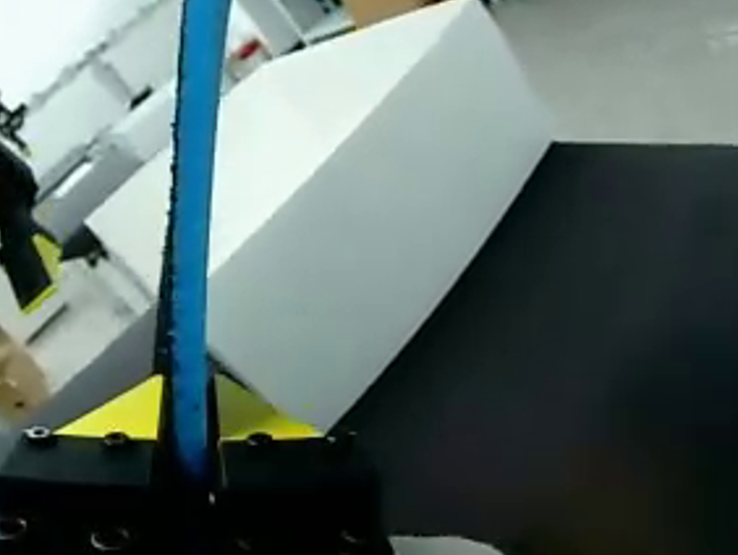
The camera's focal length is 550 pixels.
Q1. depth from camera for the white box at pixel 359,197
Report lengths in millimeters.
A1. about 329 mm

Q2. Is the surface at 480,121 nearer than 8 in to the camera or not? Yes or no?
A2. no

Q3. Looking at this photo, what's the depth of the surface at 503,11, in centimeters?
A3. about 289.2 cm

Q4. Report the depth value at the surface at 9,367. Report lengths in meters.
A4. about 2.344 m

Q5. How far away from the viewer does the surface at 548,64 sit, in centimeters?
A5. about 221.8 cm

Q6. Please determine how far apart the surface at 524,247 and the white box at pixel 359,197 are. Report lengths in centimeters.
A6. about 13.4 cm

